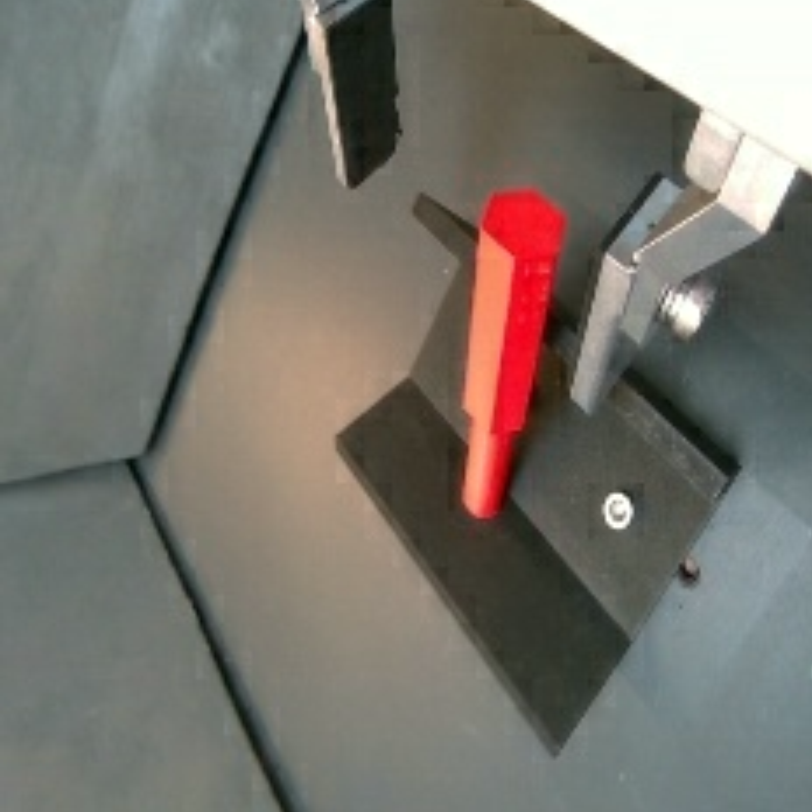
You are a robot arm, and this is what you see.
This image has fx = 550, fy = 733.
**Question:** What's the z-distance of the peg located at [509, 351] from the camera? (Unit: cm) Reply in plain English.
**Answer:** From the lens, the peg located at [509, 351] is about 15.0 cm away.

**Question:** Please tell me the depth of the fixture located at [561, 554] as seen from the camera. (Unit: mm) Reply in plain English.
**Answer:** The fixture located at [561, 554] is at a depth of 202 mm.

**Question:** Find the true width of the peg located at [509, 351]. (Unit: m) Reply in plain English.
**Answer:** The peg located at [509, 351] is approximately 0.022 m in width.

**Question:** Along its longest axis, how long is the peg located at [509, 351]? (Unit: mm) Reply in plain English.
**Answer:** Measured end to end, the peg located at [509, 351] is approximately 101 mm.

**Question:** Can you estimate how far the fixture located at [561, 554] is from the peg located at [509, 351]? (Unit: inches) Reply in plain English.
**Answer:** Measured in 3D, the distance from the peg located at [509, 351] to the fixture located at [561, 554] is 3.2 in.

